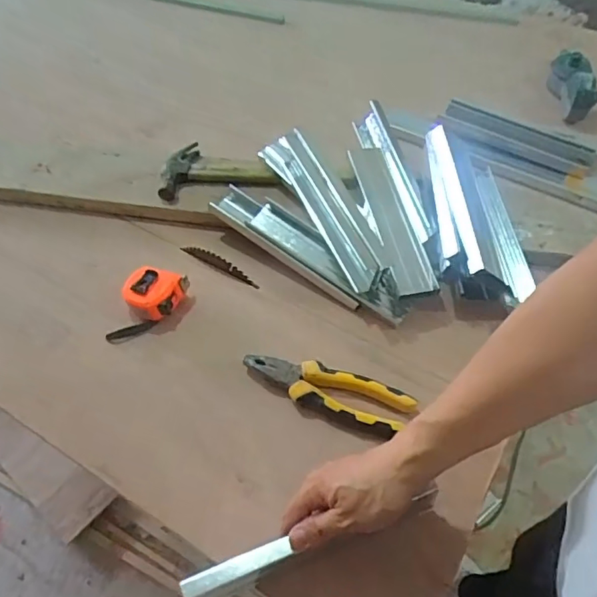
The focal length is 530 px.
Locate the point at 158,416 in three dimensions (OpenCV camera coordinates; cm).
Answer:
(-15.4, 13.0, 58.0)

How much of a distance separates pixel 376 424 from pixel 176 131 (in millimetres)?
590

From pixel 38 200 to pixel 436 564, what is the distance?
699 millimetres

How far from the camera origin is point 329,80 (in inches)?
43.40

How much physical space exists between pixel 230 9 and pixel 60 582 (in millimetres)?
1272

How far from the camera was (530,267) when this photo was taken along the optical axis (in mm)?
692

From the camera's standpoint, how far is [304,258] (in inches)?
26.63

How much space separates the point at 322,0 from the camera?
109.4 cm

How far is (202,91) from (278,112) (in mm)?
150

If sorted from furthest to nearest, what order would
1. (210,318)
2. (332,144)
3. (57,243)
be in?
1. (332,144)
2. (57,243)
3. (210,318)

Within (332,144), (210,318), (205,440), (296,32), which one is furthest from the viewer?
(296,32)

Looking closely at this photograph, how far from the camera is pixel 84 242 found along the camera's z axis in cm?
73.8

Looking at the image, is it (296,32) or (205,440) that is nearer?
(205,440)

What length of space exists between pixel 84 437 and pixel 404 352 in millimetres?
372

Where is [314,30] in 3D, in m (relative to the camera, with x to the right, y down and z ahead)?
(0.033, -0.547, 1.080)

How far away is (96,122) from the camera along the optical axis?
2.945 ft

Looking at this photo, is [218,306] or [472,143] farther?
[472,143]

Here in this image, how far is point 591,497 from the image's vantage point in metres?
0.364

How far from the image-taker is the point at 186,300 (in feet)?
2.193

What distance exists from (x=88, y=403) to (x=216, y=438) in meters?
0.146

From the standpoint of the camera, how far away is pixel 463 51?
1.092 m

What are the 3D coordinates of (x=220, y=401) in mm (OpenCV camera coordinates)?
(-87, 116, 594)

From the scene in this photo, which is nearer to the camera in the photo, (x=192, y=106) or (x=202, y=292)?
(x=202, y=292)
